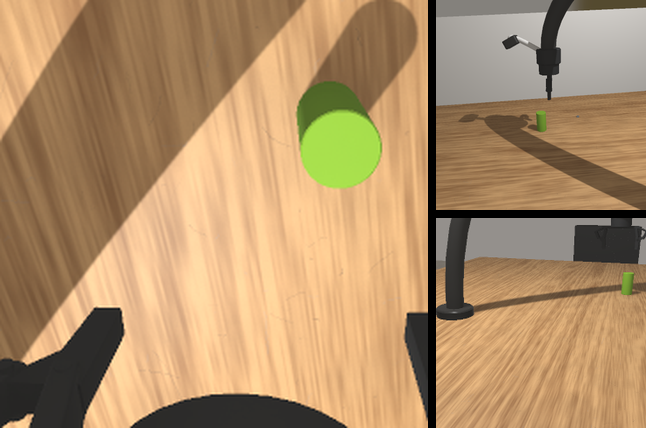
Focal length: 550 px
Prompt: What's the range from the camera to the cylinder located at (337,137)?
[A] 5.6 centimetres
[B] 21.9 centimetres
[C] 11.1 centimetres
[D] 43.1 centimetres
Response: B

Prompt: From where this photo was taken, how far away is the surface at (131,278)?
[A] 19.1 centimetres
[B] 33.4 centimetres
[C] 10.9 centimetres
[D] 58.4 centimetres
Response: B

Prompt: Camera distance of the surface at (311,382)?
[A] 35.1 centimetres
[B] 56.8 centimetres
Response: A

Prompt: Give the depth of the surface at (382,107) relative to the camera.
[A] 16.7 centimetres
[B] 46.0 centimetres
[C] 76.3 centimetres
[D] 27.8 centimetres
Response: D

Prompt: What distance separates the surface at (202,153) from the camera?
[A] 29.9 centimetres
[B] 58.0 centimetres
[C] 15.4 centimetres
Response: A

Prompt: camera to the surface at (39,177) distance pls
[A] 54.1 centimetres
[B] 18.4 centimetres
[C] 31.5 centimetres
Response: C

